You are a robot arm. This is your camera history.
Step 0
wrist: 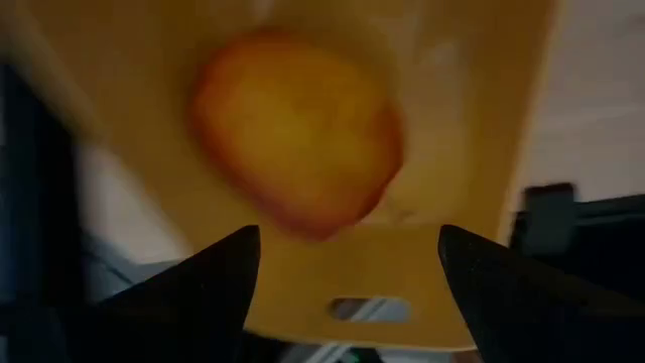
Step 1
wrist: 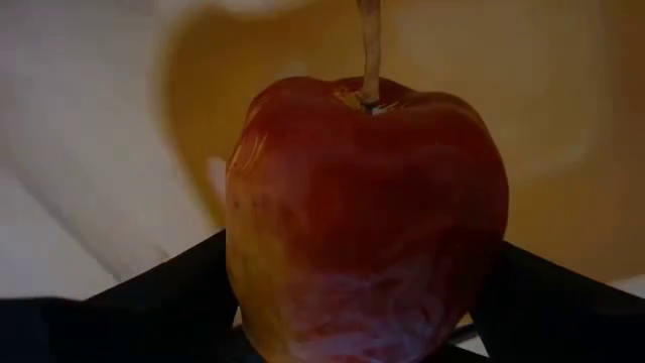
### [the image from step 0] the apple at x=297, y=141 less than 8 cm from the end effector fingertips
Yes.

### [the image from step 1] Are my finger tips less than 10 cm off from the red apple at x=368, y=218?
Yes.

